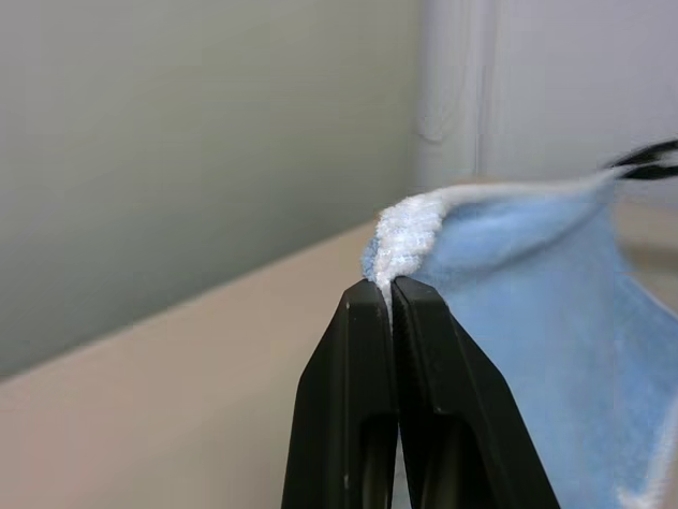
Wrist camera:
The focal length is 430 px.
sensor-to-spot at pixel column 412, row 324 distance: 0.073 meters
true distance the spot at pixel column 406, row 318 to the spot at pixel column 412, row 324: 0.003 meters
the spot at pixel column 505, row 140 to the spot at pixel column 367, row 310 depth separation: 0.759 meters
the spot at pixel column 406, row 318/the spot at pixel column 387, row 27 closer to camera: The spot at pixel column 406, row 318
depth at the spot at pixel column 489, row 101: 0.831 meters
